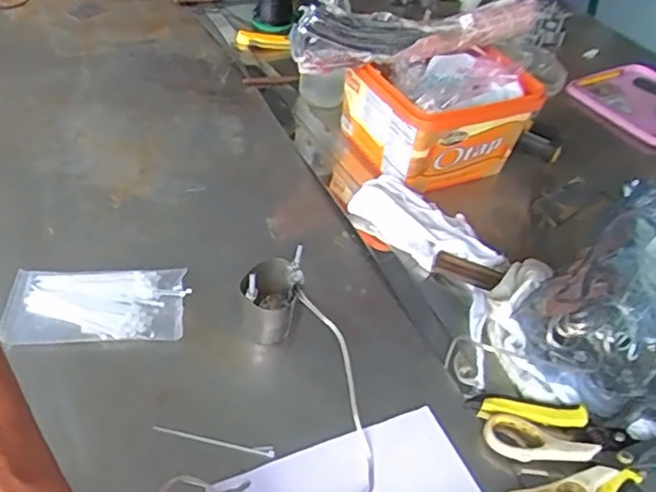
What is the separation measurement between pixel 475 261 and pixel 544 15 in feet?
2.051

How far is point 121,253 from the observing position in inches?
24.50

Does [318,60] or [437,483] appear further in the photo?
[318,60]

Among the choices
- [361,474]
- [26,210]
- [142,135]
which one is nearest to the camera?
[361,474]

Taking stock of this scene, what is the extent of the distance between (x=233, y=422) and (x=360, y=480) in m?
0.112

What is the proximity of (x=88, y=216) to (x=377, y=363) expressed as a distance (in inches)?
14.00

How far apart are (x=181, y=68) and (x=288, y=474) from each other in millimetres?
665

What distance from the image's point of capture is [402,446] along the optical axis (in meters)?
0.508

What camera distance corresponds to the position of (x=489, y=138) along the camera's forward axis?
0.722 meters

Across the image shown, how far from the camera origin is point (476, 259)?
653 millimetres

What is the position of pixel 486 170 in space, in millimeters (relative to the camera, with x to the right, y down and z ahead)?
(196, -94, 778)

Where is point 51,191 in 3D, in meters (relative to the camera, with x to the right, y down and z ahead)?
(-0.317, -0.063, 0.680)

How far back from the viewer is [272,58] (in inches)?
38.38

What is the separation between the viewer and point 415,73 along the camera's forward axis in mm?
726

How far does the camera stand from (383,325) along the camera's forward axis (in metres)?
0.606

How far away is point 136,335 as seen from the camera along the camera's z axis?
546mm

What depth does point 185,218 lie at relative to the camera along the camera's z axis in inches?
26.70

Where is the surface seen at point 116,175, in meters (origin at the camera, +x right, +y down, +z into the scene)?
(-0.252, -0.084, 0.714)

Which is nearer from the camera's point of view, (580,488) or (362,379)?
(580,488)

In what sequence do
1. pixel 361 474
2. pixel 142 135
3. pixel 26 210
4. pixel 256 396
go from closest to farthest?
pixel 361 474
pixel 256 396
pixel 26 210
pixel 142 135

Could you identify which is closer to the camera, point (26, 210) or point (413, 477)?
point (413, 477)

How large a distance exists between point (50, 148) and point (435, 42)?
19.09 inches

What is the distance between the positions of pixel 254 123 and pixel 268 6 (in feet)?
1.061
